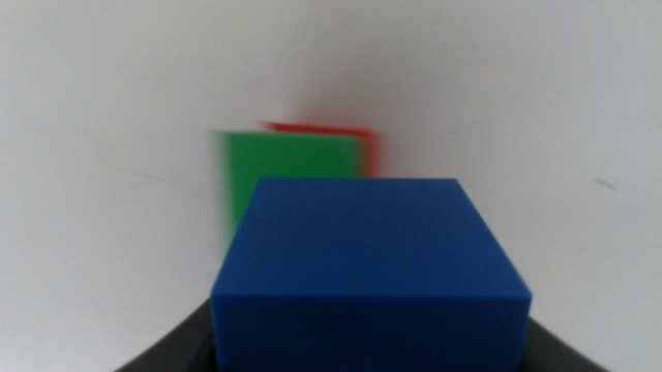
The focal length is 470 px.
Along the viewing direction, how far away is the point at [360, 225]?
93 millimeters
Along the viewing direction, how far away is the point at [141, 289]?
282 millimeters
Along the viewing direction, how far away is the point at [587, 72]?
239 millimeters
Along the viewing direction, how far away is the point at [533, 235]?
256 millimeters
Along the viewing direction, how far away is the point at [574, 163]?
247 millimeters
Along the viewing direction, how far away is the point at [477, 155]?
252 millimeters
